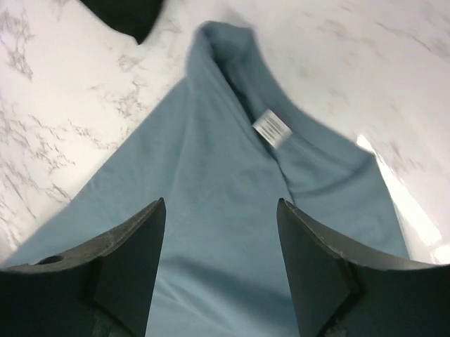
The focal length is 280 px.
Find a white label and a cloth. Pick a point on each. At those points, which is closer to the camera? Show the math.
White label: pixel (269, 126), depth ~ 23.1 cm
Cloth: pixel (197, 154), depth ~ 27.4 cm
Comparison: 23.1 < 27.4
Answer: white label
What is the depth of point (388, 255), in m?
0.077
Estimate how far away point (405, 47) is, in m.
0.201
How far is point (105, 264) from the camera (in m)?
0.075
